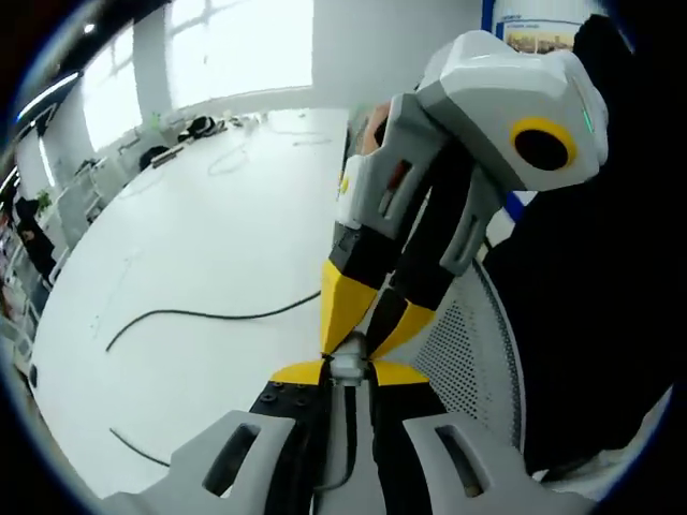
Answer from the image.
The distance from the camera to the gland at (346, 366) is 10.3 centimetres.
The z-distance from the camera to the point at (257, 135) is 102.4 centimetres.
For the point at (329, 119) versus the point at (245, 343), the deeper object is the point at (329, 119).
In camera coordinates, the point at (213, 306) has a depth of 36.9 centimetres.
In this image, the depth of the point at (273, 340) is roughly 33.8 centimetres.
The distance between the camera and the point at (212, 362) comes out to 29.9 centimetres.
